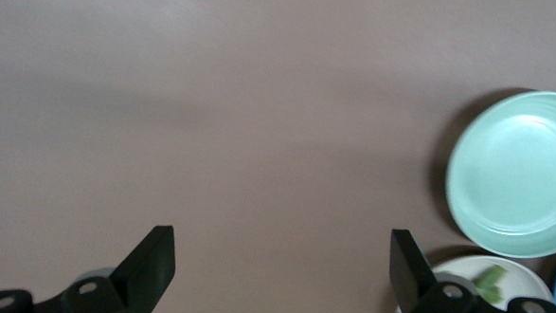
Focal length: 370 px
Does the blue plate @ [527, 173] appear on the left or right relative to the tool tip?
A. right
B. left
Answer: A
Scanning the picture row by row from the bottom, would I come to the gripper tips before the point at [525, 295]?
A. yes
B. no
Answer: B
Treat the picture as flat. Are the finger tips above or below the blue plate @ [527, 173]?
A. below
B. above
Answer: A
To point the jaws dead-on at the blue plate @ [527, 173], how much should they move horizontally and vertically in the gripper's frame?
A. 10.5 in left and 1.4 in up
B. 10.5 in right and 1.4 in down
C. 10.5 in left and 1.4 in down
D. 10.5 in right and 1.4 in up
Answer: B
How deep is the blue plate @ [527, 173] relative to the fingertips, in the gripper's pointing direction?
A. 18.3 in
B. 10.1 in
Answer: B
